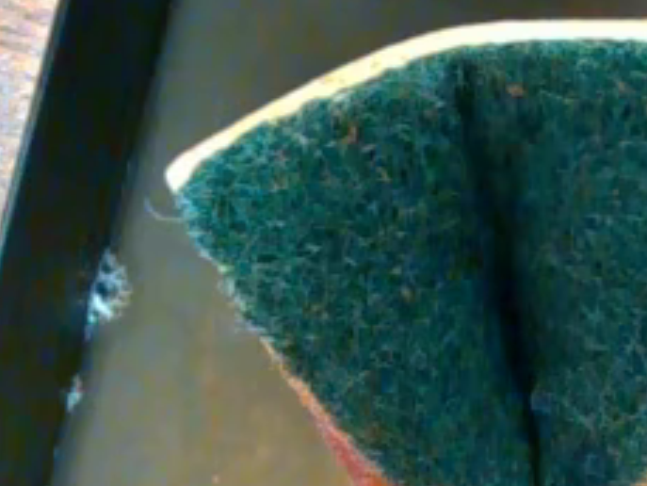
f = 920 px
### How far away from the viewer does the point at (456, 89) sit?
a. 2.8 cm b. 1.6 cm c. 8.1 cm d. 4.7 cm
c.

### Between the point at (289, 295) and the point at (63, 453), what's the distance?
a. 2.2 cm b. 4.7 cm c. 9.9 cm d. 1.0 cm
c.

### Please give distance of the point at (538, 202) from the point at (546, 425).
2.0 cm.

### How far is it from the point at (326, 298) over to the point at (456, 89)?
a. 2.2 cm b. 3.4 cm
a.

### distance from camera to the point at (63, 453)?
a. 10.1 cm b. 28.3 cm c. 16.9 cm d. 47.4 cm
c.

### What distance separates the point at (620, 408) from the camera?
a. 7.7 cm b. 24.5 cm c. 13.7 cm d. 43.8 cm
a.

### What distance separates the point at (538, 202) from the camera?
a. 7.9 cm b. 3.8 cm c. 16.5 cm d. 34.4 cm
a.

